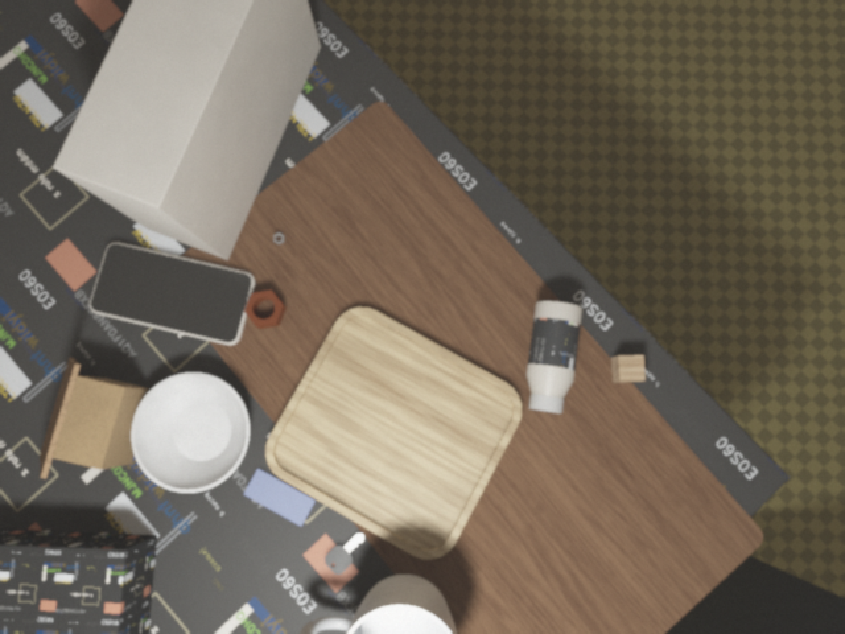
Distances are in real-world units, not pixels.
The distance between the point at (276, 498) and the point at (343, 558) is 8.2 centimeters.
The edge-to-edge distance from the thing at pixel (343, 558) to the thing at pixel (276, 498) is 3.4 centimeters.
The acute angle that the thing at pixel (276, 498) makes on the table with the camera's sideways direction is 28°.
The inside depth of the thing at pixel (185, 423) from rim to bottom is 3.1 centimeters.
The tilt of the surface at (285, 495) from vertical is 90°.
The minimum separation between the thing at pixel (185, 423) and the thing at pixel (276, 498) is 2.5 centimeters.
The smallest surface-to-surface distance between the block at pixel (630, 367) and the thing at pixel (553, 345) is 3.8 centimeters.
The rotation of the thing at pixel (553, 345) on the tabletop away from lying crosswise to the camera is 81°.
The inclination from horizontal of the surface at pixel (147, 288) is 0°.
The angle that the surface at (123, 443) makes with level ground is 90°.
